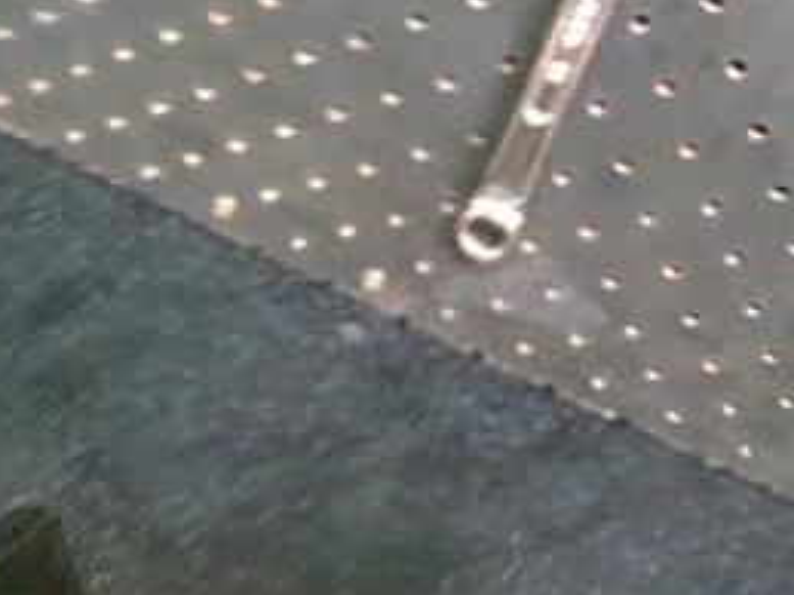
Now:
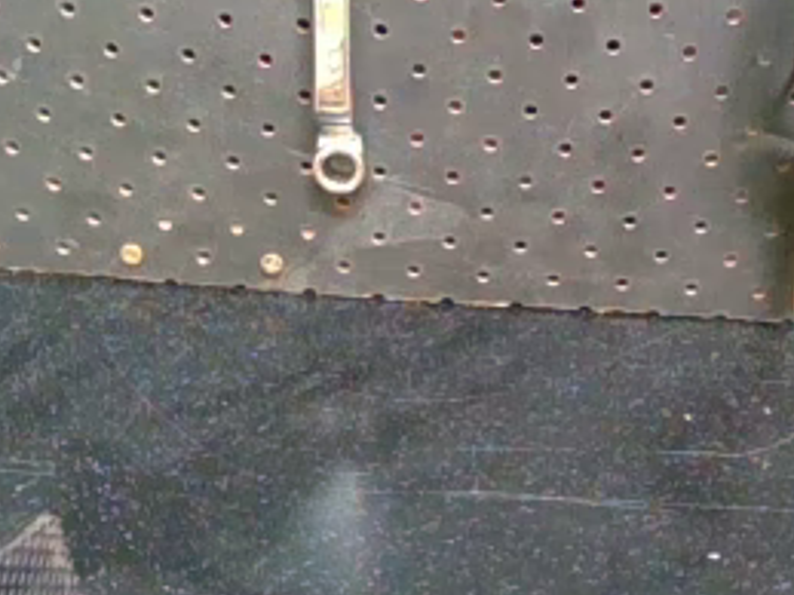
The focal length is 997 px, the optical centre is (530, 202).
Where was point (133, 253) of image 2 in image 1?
[224, 207]
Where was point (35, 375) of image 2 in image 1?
[73, 335]
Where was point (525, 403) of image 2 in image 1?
[594, 571]
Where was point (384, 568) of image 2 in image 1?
out of view
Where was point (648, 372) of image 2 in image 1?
[738, 574]
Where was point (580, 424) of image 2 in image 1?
out of view
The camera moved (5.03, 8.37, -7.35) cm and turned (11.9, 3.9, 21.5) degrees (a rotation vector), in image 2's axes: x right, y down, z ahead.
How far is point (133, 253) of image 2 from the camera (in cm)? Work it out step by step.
Same point in image 1: (224, 207)
Lens distortion: small
Corrected for the turn = (224, 207) rotated by (-11.9, -3.9, -21.5) degrees = (202, 548)
Parallax in y = 548 − 253 = 295 px
Pixels from centre = 548 − 202 = 346 px
Depth = (focal length × move down − pixels from centre × move ahead) / parallax = (997 × 8.37 − 346 × (-7.35)) / 295 = (8344.89 − (-2543.1)) / 295 = 10887.99 / 295 = 36.9 cm
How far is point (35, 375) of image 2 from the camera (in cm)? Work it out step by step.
Same point in image 1: (73, 335)
Lens distortion: small
Corrected for the turn = (73, 335) rotated by (-11.9, -3.9, -21.5) degrees = (85, 752)
Parallax in y = 752 − 375 = 377 px
Pixels from centre = 752 − 202 = 550 px
Depth = (focal length × move down − pixels from centre × move ahead) / parallax = (997 × 8.37 − 550 × (-7.35)) / 377 = (8344.89 − (-4042.5)) / 377 = 12387.39 / 377 = 32.9 cm
